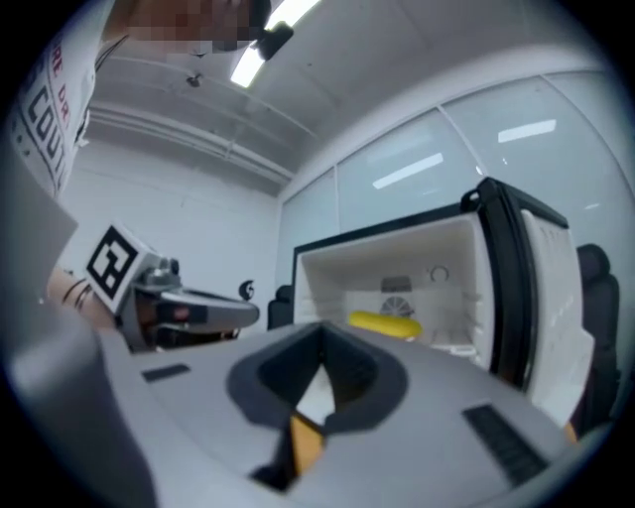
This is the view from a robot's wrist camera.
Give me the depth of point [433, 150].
0.7 m
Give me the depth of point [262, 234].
1.9 m
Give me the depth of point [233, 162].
1.6 m
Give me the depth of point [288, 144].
2.1 m
